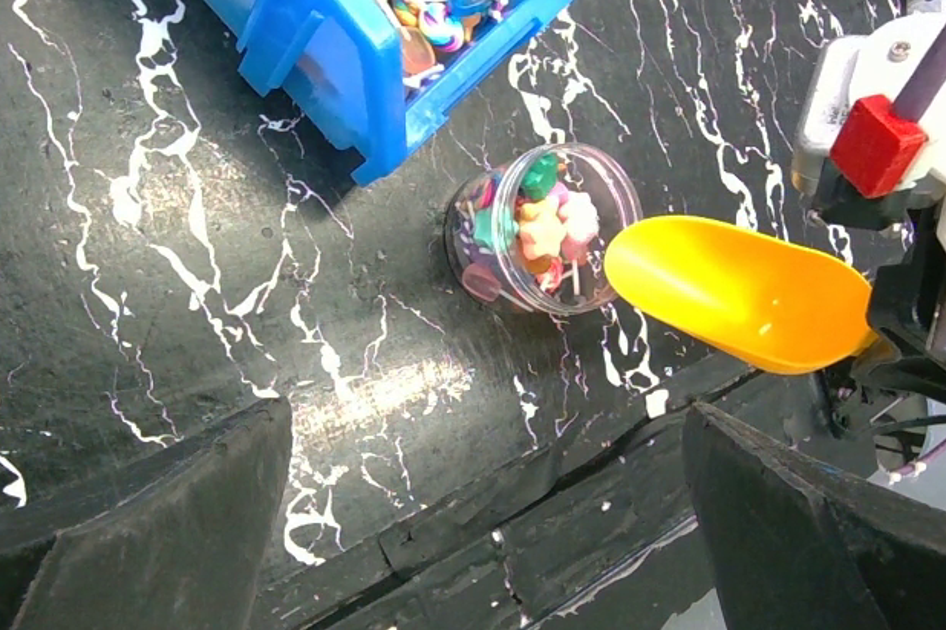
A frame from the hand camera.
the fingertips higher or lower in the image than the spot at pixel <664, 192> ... lower
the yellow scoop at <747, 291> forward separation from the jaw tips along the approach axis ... 0.141 m
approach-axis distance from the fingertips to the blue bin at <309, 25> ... 0.141 m
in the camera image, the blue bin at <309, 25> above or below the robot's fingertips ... above
